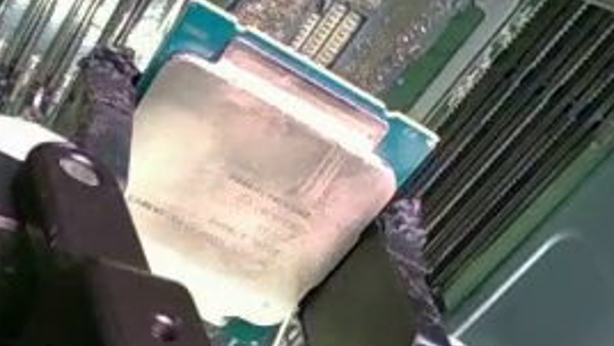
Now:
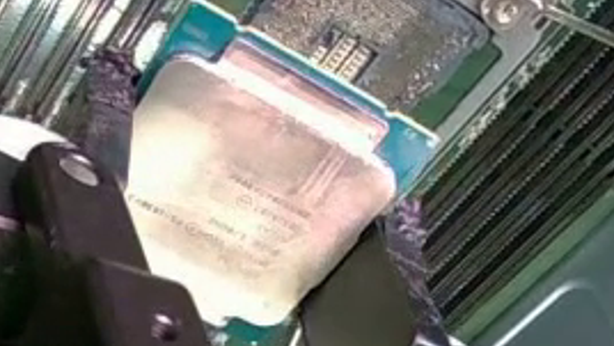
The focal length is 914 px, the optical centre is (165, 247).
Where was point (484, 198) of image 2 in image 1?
[474, 154]
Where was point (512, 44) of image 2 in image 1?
[494, 5]
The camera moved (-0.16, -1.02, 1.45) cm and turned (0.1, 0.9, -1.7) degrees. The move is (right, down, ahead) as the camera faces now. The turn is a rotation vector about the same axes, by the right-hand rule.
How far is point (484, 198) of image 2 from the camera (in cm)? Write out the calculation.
Match in image 1: (474, 154)
Lens distortion: small
Without the rotation = (474, 154) rotated by (-0.1, -0.9, 1.7) degrees = (461, 165)
Disparity in y = 165 - 198 = -33 px
Pixels from centre = 165 - 247 = -82 px
Depth = (focal length * move down - pixels from centre * move ahead) / disparity = (914 * (-1.02) - (-82) * 1.45) / (-33) = (-932.28 - (-118.9)) / (-33) = -813.38 / (-33) = 24.6 cm
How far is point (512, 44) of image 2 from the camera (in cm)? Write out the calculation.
Match in image 1: (494, 5)
Lens distortion: small
Without the rotation = (494, 5) rotated by (-0.1, -0.9, 1.7) degrees = (485, 18)
Disparity in x = 485 - 512 = -27 px
Pixels from centre = 485 - 165 = 320 px
Depth = (focal length * move right - pixels from centre * move ahead) / disparity = (914 * (-0.16) - 320 * 1.45) / (-27) = (-146.24 - 464) / (-27) = -610.24 / (-27) = 22.6 cm
